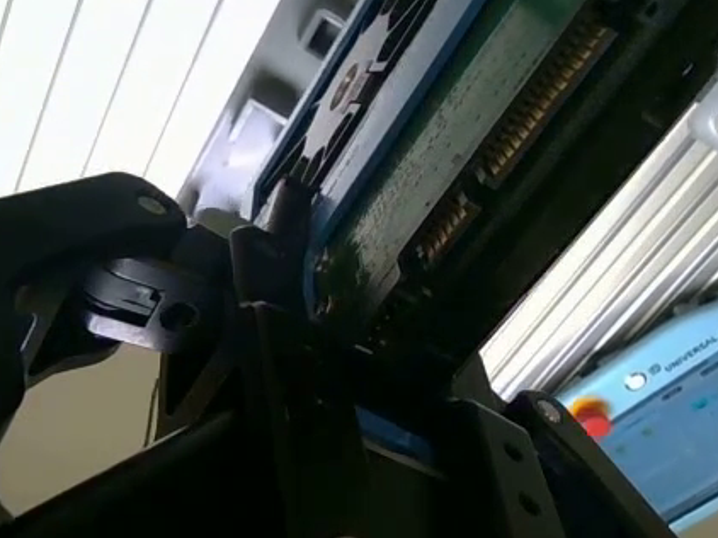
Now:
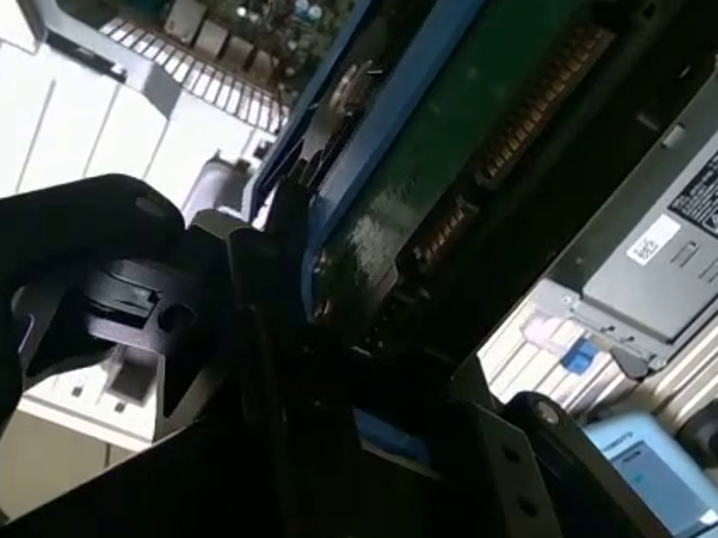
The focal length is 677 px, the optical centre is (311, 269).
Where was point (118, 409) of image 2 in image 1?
hidden
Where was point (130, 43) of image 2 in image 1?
out of view
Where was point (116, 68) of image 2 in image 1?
out of view
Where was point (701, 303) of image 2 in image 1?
out of view
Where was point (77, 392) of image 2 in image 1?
hidden
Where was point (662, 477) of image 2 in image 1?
out of view
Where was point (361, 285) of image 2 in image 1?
on the gripper
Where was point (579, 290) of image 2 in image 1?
out of view
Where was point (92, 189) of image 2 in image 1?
on the gripper
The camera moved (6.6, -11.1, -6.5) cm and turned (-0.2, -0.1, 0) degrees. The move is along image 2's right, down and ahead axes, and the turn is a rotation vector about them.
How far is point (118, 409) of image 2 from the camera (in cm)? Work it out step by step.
Same point in image 1: hidden, so can't triangulate
Estimated depth ≈ 61.0 cm
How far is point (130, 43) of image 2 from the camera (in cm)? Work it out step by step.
Same point in image 1: out of view, so can't triangulate
Estimated depth ≈ 35.7 cm
